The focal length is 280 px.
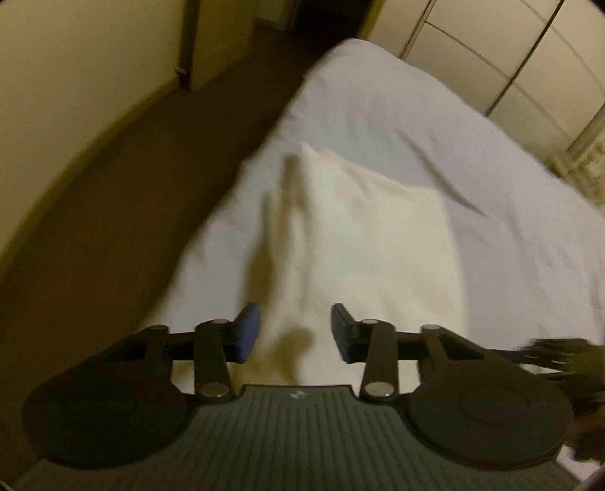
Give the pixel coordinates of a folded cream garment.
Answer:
[378, 242]

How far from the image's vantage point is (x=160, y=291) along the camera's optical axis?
0.786 metres

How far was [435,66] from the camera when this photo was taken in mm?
1576

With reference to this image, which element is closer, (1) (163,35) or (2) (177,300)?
(2) (177,300)

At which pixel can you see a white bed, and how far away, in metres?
(435,125), 0.581 metres

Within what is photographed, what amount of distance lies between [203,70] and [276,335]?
154.8 centimetres

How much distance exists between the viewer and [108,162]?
94.4cm

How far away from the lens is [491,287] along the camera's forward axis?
37.9 centimetres

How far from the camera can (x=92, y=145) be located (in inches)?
34.37

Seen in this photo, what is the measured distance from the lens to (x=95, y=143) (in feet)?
2.910

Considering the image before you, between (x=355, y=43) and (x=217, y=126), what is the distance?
2.385 ft

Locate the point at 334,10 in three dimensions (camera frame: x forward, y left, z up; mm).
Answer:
(2014, -353, 2243)

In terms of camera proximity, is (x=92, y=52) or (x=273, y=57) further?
(x=273, y=57)

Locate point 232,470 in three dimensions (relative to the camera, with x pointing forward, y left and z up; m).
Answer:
(0.037, 0.012, -0.041)

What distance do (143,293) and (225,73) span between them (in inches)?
55.77

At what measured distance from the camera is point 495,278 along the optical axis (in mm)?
392

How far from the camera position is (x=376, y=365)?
0.237 ft

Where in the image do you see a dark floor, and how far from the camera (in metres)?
(114, 196), 0.882 metres

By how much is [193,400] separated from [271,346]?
0.413ft

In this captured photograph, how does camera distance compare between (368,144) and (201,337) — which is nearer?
(201,337)
